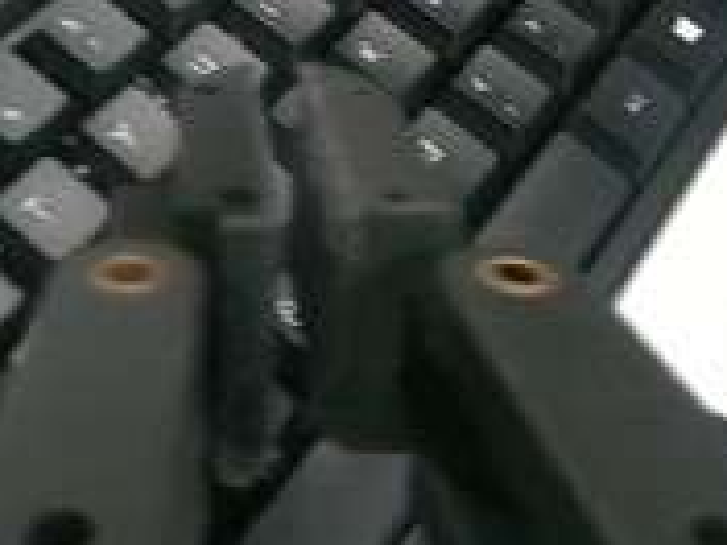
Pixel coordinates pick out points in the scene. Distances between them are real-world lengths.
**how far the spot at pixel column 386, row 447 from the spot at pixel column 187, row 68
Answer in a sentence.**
Between the spot at pixel column 386, row 447 and the spot at pixel column 187, row 68, the distance is 3.1 in.

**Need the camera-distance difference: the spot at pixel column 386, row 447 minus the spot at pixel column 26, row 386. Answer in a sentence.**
How much farther the spot at pixel column 386, row 447 is than the spot at pixel column 26, row 386 from the camera: 1.1 in.

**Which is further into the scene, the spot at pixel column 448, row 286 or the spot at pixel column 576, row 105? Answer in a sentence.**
Seen from the camera, of the spot at pixel column 448, row 286 and the spot at pixel column 576, row 105 the further one is the spot at pixel column 576, row 105.

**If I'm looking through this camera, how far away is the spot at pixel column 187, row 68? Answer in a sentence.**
The spot at pixel column 187, row 68 sits 5.6 in from the camera.

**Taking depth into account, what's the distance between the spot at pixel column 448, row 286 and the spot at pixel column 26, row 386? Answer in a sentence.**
Going straight from the spot at pixel column 448, row 286 to the spot at pixel column 26, row 386 covers 1.4 in.

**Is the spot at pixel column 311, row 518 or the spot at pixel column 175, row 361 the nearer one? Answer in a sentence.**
Comparing the spot at pixel column 311, row 518 with the spot at pixel column 175, row 361, the nearer to the camera is the spot at pixel column 175, row 361.

